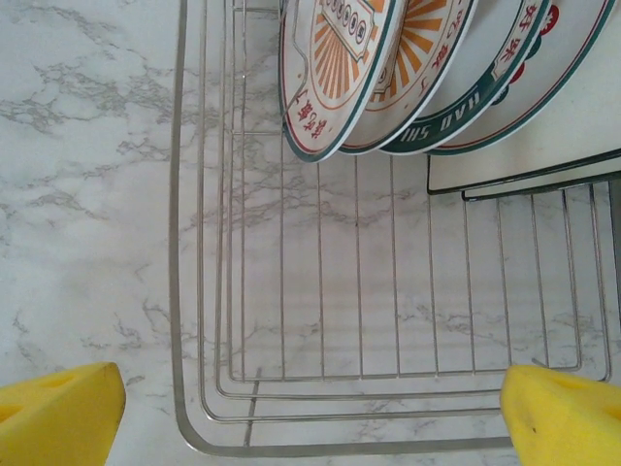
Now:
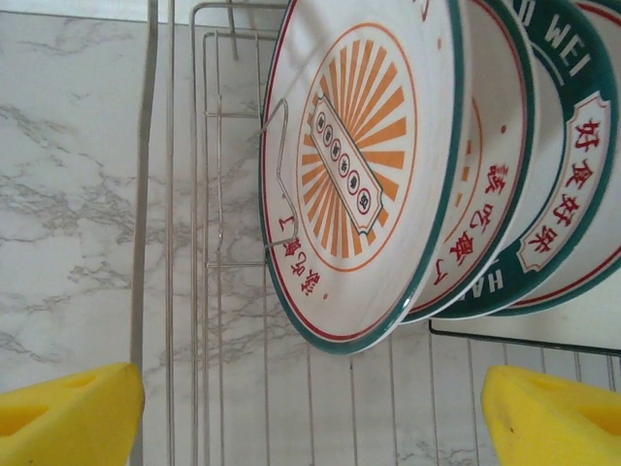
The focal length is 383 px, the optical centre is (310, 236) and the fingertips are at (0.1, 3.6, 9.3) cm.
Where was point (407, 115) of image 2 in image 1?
out of view
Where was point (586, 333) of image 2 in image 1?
[558, 154]
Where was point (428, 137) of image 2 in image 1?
out of view
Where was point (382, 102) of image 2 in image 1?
out of view
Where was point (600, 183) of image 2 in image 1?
out of view
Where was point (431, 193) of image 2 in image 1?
out of view
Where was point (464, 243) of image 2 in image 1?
[442, 53]
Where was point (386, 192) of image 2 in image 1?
[377, 10]
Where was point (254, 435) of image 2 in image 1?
[270, 290]
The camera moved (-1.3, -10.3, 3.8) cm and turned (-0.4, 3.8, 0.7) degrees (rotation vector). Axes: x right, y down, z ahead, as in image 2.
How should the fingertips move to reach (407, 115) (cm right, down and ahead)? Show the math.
Match in image 1: out of view, so can't triangulate
Depth ≈ 15.2 cm
Right of the camera = (x - centre x) · depth / focal length = (407 - 310) · 15.2 / 383 = 3.8 cm
Down from the camera = (y - centre y) · depth / focal length = (115 - 236) · 15.2 / 383 = -4.8 cm
From the fingertips = (right, down, depth) - fingertips = (3.8, -4.8, 15.2) - (0.1, 3.6, 9.3) = (3.7, -8.4, 5.9) cm
Between the fingers? no
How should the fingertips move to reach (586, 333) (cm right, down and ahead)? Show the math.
Match in image 1: (558, 154)
Lens distortion: small
With the camera's turn undone = (558, 154) rotated by (0.4, -3.8, -0.7) degrees = (523, 152)
Shift in y = 152 - 333 = -181 px
Pixels from centre = 152 - 236 = -84 px
Depth = (focal length · move down - pixels from centre · move ahead) / shift = (383 · (-10.3) - (-84) · 3.8) / (-181) = (-3944.9 - (-319.2)) / (-181) = -3625.7 / (-181) = 20.0 cm
Right of the camera ≈ 14.6 cm
Down from the camera ≈ 5.1 cm
From the fingertips = (right, down, depth) - fingertips = (14.6, 5.1, 20.0) - (0.1, 3.6, 9.3) = (14.5, 1.5, 10.7) cm
Between the fingers? no
